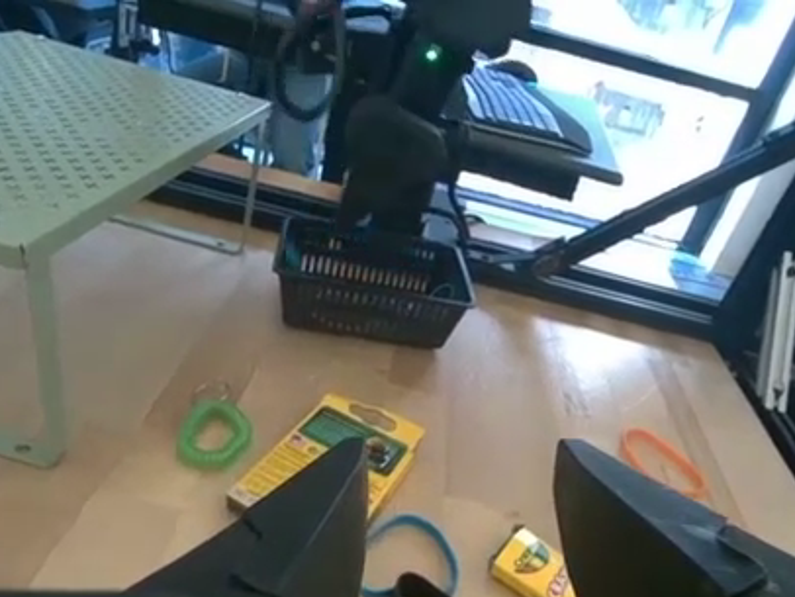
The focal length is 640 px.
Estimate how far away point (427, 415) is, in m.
0.445
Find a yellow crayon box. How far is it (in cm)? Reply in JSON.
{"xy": [341, 419], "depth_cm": 40.3}
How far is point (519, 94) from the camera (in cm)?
107.5
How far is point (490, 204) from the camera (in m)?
0.862
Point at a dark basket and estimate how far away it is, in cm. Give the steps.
Pixel: (380, 290)
Opposite edges: (275, 269), (472, 302)
Size in the image = sqrt((472 - 275)^2 + (302 - 269)^2) = 200 px
True size ≈ 15.4 cm
Depth = focal length * true size / size in the image = 640 * 15.4 / 200 = 49.3 cm
